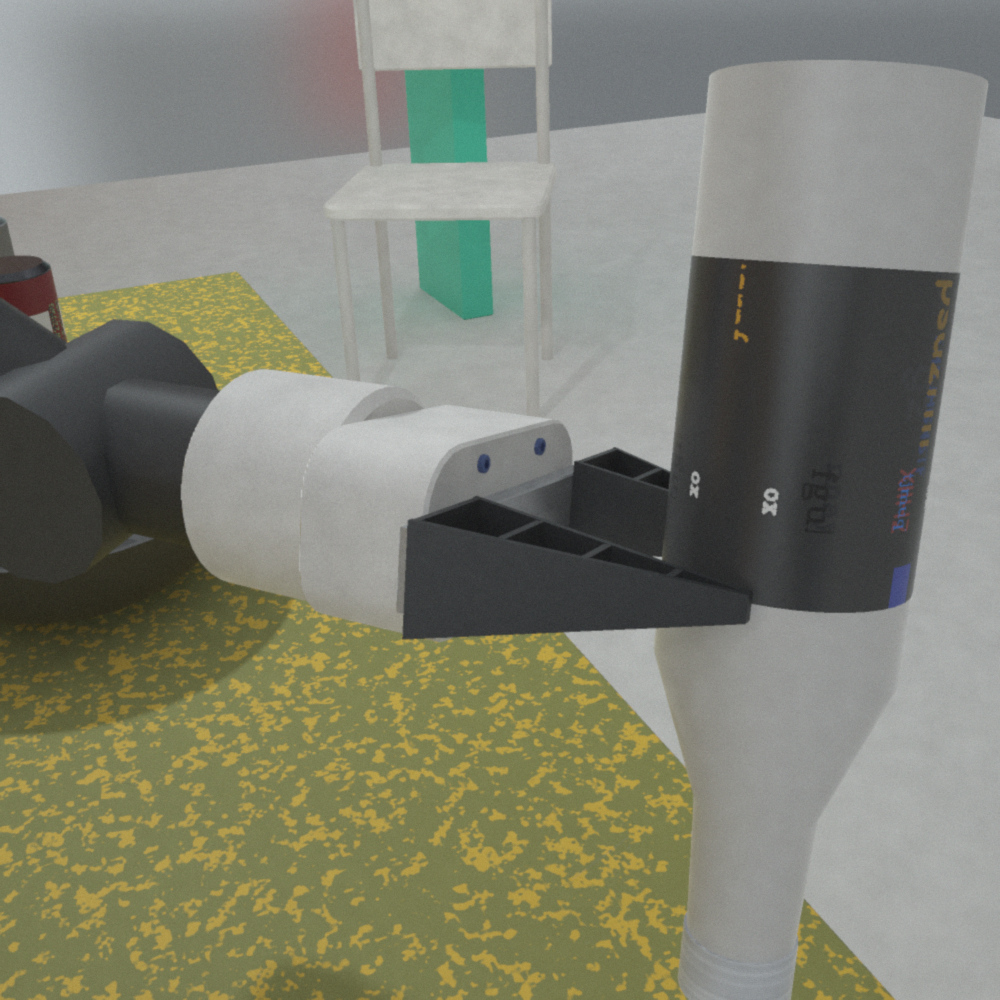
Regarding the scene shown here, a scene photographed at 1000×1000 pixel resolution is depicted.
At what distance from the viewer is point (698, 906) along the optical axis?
0.29m

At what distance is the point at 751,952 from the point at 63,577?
23.5cm

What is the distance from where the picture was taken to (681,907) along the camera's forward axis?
0.41m

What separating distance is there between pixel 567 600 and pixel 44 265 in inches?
22.62

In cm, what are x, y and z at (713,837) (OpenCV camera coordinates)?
(5.4, 8.5, 28.7)

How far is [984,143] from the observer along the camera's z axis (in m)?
4.88

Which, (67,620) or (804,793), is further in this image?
(67,620)

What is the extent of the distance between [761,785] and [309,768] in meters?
0.26

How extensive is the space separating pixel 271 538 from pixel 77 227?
13.741 ft

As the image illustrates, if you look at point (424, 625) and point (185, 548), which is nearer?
point (424, 625)

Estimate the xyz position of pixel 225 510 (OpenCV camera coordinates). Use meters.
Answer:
(-0.076, 0.003, 0.317)

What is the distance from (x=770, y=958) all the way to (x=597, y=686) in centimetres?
24.0

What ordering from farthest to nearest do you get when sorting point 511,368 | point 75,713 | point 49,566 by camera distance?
point 511,368, point 75,713, point 49,566

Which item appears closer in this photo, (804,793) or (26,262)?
(804,793)

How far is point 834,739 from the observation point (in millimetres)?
264

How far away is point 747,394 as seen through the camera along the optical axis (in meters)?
0.25

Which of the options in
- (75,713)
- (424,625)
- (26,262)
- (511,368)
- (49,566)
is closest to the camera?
(424,625)

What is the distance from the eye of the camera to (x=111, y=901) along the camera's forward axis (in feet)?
1.38

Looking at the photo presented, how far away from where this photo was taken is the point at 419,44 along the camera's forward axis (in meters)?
2.45

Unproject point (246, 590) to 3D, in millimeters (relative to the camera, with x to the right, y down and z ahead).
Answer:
(-136, 49, 613)

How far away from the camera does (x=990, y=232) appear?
3612 mm

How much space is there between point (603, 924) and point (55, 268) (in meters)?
3.64

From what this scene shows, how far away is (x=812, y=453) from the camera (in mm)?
245
